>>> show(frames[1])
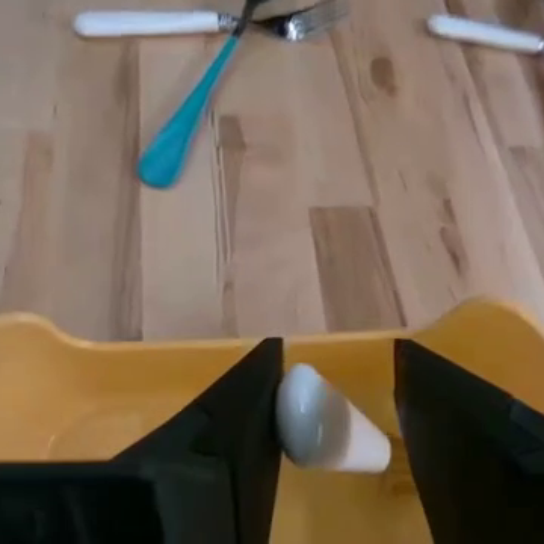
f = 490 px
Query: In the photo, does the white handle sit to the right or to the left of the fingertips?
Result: left
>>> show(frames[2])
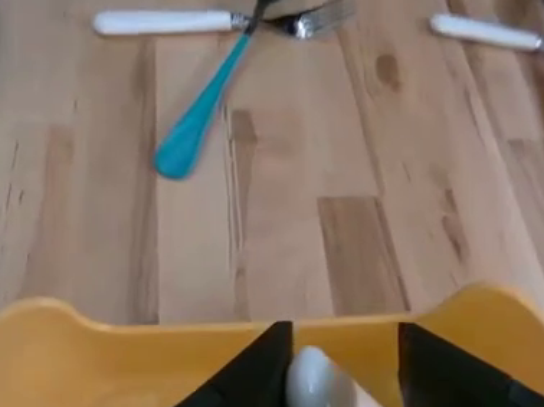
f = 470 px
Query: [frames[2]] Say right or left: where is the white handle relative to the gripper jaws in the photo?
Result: left
